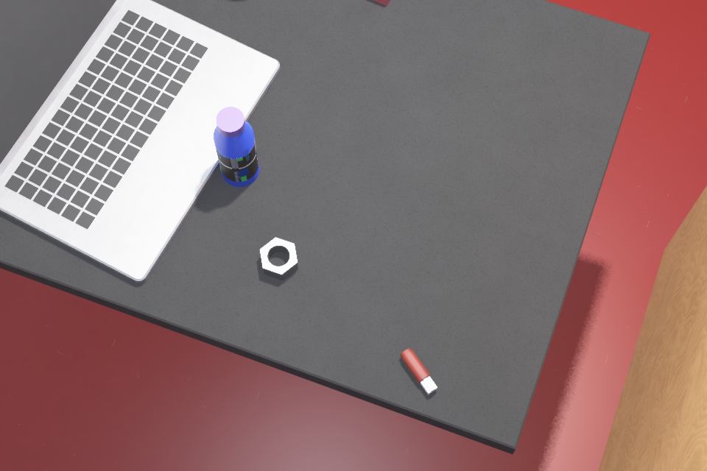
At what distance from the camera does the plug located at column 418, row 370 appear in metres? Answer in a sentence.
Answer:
I'd estimate 1.30 m.
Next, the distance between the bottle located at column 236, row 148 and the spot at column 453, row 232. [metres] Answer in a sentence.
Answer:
I'd say 0.26 m.
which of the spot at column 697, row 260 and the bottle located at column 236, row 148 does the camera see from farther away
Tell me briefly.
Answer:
the spot at column 697, row 260
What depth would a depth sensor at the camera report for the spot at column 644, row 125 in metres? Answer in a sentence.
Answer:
It's 2.10 m away.
